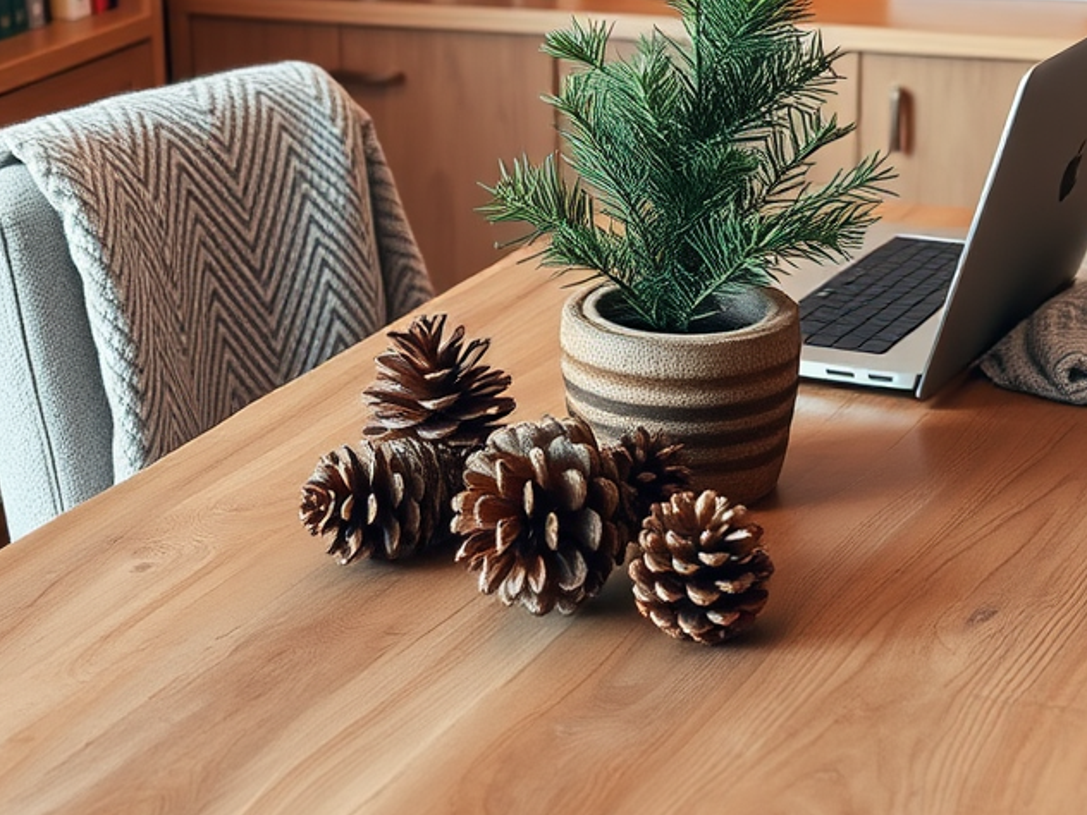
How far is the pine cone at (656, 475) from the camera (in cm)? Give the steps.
Edges: (616, 443), (637, 536)
Real span ~ 5.6 cm
Span in the image = sqrt((637 - 616)**2 + (536 - 443)**2) = 95 px
Focal length ~ 2080 px
Depth = focal length * real span / span in the image = 2080 * 5.6 / 95 = 122.6 cm
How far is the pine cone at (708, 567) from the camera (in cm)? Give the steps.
Edges: (708, 489), (708, 644)
Real span ~ 8.7 cm
Span in the image = 644 - 489 = 155 px
Depth = focal length * real span / span in the image = 2080 * 8.7 / 155 = 116.7 cm
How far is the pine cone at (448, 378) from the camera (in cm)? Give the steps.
Edges: (364, 401), (514, 401)
Real span ~ 9.8 cm
Span in the image = 514 - 364 = 150 px
Depth = focal length * real span / span in the image = 2080 * 9.8 / 150 = 135.9 cm
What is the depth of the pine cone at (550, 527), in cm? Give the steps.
Edges: (543, 418), (541, 614)
Real span ~ 11.3 cm
Span in the image = sqrt((543 - 541)**2 + (614 - 418)**2) = 196 px
Depth = focal length * real span / span in the image = 2080 * 11.3 / 196 = 119.9 cm
